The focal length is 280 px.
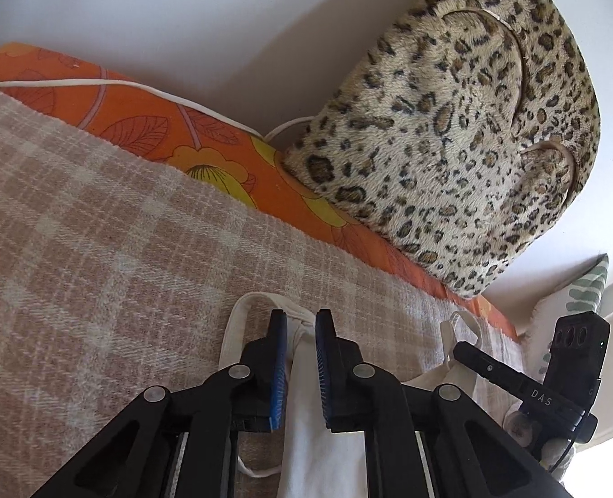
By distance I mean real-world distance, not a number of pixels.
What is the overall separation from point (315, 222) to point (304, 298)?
0.239 ft

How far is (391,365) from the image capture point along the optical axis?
0.635ft

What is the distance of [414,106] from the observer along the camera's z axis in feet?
0.659

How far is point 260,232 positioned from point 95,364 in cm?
12.2

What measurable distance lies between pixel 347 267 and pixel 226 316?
10.6 centimetres

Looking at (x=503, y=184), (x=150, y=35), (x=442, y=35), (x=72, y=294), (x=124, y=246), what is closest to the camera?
(x=72, y=294)

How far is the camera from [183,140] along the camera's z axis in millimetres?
173

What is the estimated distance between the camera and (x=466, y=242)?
0.299m

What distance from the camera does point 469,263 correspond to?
316mm

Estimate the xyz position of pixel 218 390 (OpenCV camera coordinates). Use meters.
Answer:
(-0.025, 0.041, 0.069)

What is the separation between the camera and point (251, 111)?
264mm

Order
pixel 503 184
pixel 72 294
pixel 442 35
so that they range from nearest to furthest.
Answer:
pixel 72 294 < pixel 442 35 < pixel 503 184

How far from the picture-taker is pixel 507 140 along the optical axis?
222mm

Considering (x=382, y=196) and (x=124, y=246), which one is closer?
(x=124, y=246)

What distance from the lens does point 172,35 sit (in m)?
0.189

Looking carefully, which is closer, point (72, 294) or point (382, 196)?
point (72, 294)

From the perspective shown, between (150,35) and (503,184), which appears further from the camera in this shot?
(503,184)

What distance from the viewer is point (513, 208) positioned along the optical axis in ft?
0.907

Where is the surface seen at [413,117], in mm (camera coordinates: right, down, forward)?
(92, -112, 207)

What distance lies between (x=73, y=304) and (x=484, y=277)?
17.29 inches

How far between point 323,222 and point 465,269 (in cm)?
22.0

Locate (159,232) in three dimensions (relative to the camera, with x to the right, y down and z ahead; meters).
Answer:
(-0.075, -0.008, 0.129)

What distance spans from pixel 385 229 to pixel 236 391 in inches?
8.75
